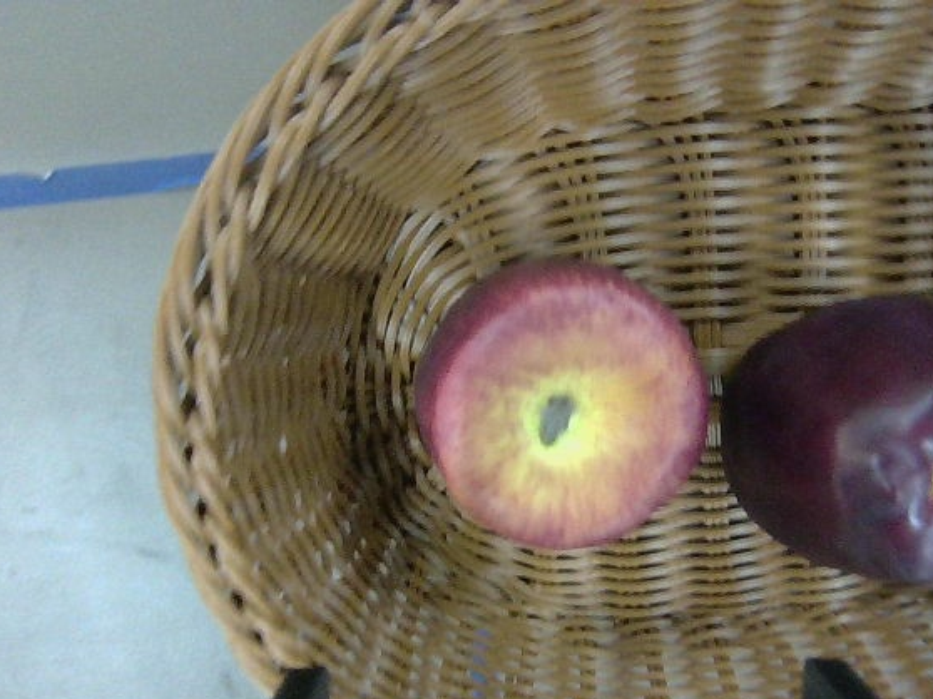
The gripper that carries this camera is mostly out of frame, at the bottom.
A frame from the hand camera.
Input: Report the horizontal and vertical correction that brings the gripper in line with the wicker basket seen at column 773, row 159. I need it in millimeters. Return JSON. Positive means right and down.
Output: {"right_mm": 70, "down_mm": -125}
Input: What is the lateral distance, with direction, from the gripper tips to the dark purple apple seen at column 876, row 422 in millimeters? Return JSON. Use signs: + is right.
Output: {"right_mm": 76}
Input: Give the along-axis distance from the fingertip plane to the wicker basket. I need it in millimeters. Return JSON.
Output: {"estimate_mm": 86}
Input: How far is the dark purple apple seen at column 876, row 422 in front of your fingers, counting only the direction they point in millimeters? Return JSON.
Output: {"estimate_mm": 26}
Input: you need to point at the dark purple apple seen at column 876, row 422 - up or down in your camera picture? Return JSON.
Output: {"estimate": "up"}
